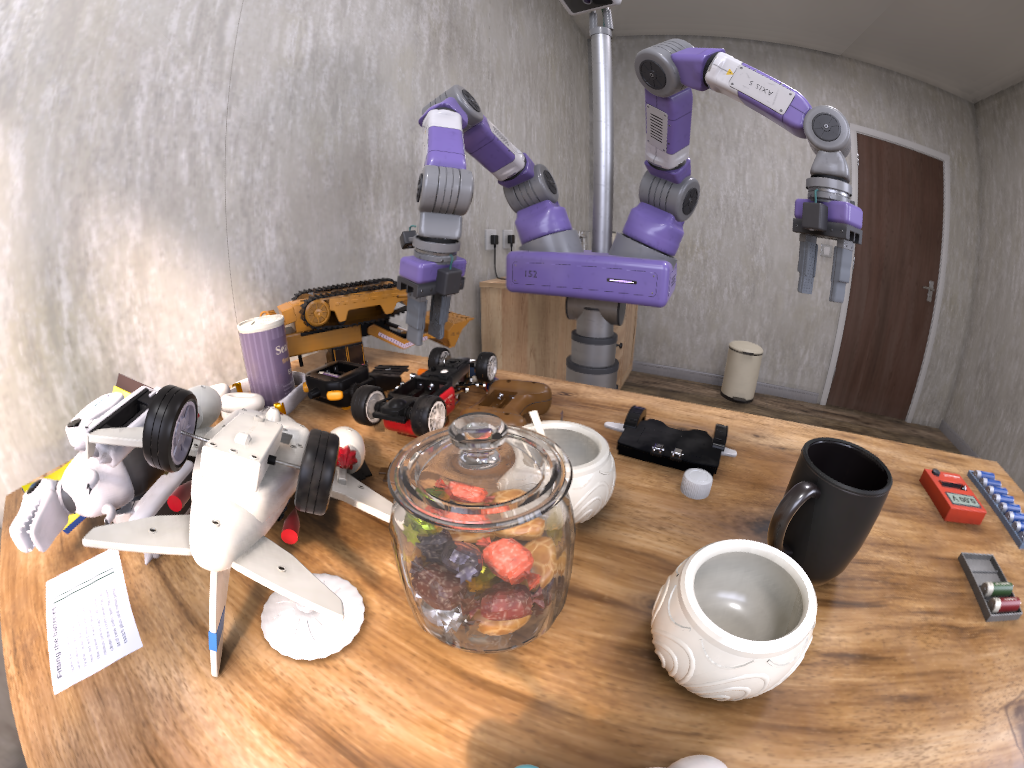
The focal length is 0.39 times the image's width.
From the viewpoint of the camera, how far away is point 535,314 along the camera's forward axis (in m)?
1.431

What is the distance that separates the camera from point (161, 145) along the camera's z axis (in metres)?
0.416

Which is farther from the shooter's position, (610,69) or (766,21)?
(766,21)

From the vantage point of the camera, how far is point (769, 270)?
7.292 ft

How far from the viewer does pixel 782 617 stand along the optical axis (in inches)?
7.40

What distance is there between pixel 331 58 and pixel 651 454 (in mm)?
1091

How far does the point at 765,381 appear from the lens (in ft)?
8.112

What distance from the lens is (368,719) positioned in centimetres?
15.6

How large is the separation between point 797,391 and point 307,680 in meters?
3.104

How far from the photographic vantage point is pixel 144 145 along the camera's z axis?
38.6 centimetres

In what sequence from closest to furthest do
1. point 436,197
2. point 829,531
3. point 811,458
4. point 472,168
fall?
point 829,531
point 811,458
point 436,197
point 472,168

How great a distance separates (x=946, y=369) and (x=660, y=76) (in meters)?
3.277

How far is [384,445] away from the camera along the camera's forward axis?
0.449 metres

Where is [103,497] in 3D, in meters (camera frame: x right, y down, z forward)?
(-0.396, 0.110, 0.225)

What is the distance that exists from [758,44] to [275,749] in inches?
136.91

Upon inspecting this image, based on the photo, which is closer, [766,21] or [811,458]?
[811,458]

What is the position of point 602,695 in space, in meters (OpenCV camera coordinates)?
(0.053, 0.182, 0.177)

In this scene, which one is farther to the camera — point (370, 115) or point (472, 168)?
point (472, 168)

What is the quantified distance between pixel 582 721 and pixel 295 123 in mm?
1061

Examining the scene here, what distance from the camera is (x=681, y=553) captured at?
0.284 metres

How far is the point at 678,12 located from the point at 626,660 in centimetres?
303.6

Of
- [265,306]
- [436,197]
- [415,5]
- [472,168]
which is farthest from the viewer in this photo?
[472,168]

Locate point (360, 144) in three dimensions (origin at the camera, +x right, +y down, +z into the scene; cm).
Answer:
(-39.4, -62.3, 84.9)
